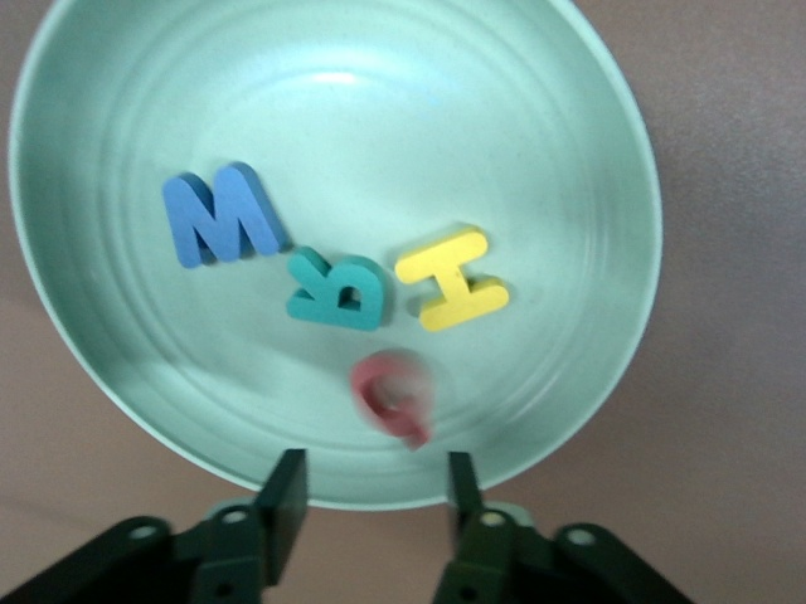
Would the robot find the teal letter @ (340,287) too wide for its fingers, which open to 7cm? Yes or no?
No

In the image, going from the teal letter @ (340,287) to the red letter @ (393,400), is the direction up or down?
Down

